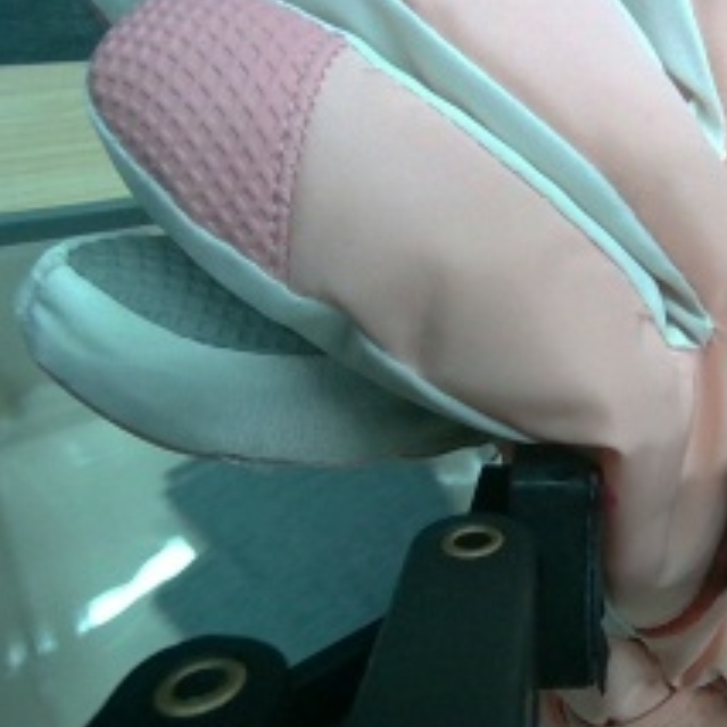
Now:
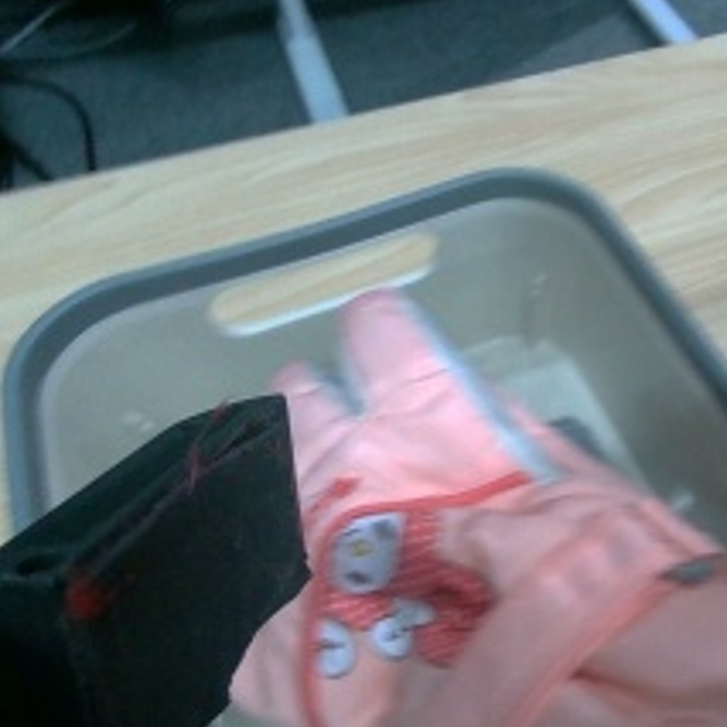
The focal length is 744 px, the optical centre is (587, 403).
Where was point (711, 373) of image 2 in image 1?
hidden
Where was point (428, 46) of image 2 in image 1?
out of view
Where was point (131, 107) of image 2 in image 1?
out of view
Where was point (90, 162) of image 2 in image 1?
out of view
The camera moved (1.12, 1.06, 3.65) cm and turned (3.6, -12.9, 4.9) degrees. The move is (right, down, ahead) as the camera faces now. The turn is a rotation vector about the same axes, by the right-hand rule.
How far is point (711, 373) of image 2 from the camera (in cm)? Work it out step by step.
Same point in image 1: hidden, so can't triangulate
Estimated depth ≈ 23.0 cm
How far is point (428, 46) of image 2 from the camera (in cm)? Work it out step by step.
Same point in image 1: out of view, so can't triangulate
Estimated depth ≈ 152.4 cm
